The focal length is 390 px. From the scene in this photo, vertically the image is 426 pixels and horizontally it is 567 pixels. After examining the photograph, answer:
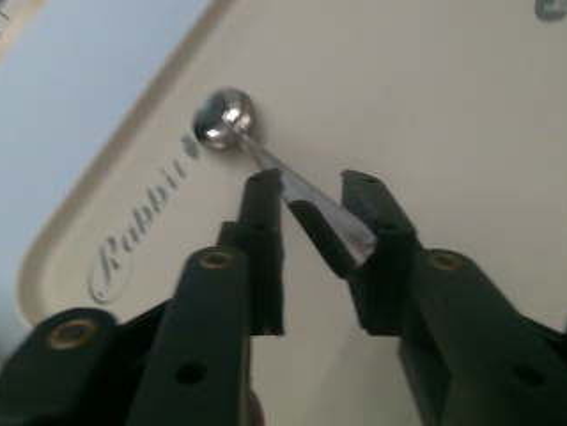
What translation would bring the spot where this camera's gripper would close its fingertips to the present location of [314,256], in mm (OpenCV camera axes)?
(8, 23, 58)

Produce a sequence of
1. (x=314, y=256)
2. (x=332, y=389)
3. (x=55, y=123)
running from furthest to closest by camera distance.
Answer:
(x=55, y=123) > (x=314, y=256) > (x=332, y=389)

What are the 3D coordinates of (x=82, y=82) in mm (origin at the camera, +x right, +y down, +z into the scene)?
(-154, -100, 293)

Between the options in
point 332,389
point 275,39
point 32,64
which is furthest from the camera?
point 32,64

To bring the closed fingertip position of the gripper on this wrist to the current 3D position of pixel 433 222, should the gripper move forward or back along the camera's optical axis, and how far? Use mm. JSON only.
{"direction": "forward", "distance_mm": 45}

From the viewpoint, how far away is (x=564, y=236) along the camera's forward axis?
0.439 ft

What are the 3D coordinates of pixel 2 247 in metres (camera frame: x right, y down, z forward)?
(-0.186, 0.023, 0.253)

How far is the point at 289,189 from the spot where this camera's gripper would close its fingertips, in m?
0.008

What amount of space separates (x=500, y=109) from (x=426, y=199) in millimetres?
50

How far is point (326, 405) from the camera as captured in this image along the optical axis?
5.58 inches

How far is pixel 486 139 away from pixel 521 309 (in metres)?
0.069

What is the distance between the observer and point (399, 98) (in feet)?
0.590

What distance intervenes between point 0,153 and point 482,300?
34.9 centimetres

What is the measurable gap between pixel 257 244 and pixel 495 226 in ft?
0.338

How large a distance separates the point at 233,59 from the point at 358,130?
0.326ft

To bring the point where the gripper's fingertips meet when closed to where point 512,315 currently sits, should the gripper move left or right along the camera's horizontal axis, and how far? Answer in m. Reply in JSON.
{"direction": "right", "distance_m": 0.032}

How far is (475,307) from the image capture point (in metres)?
0.064

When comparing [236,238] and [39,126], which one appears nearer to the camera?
[236,238]

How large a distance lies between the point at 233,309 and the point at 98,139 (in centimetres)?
23.7

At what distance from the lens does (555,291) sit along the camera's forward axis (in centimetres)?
12.9

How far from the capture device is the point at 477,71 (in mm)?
170

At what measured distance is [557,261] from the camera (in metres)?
0.132

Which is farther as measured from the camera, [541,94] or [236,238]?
[541,94]

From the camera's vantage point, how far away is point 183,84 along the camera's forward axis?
0.240 meters

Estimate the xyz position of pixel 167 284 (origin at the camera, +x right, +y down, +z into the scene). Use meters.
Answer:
(-0.057, 0.035, 0.188)

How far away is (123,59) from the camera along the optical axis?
0.284m

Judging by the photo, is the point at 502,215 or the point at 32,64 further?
the point at 32,64
